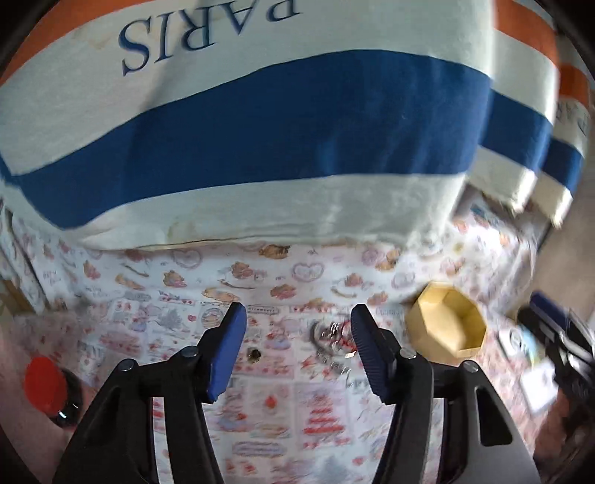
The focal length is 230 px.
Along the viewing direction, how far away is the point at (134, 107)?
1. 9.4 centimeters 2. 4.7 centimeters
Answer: 1. 9.4 centimeters
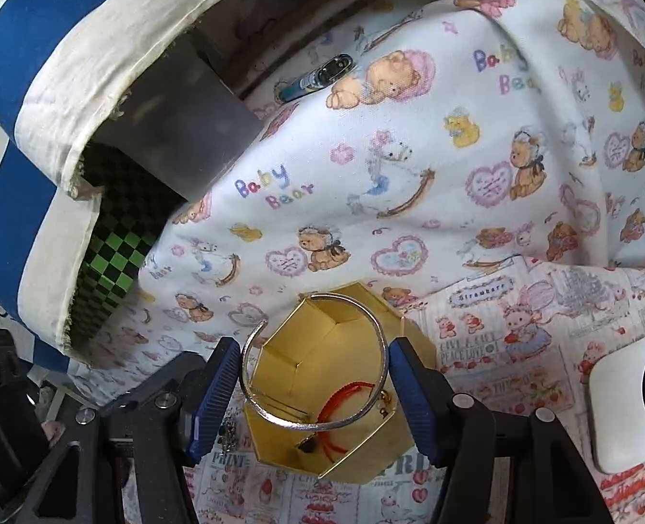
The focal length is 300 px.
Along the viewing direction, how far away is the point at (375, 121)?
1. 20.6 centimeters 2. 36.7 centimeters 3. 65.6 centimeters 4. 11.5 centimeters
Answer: 4. 11.5 centimeters
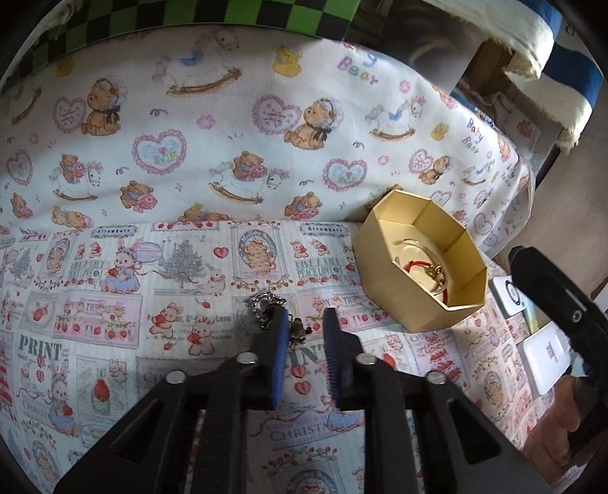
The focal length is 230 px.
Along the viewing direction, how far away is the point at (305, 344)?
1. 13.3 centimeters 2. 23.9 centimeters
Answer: 1. 13.3 centimeters
